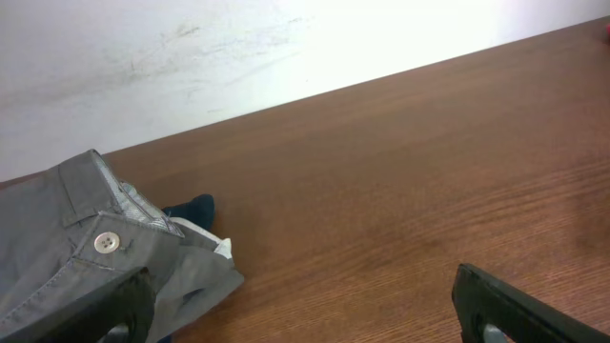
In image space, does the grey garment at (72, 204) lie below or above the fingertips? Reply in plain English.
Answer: The grey garment at (72, 204) appears above the fingertips in the picture.
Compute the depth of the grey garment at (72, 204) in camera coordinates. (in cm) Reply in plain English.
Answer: The distance between the camera and the grey garment at (72, 204) comes out to 29.1 cm.
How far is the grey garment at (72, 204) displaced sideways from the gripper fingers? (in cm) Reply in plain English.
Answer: The left/right displacement of the grey garment at (72, 204) relative to the tool tip is 22.1 cm left.
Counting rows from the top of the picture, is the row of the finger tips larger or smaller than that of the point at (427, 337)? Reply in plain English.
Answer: The row number is smaller for the finger tips.
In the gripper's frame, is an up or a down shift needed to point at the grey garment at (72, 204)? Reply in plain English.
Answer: For pointing at the grey garment at (72, 204), the required vertical shift in the gripper's frame is down.
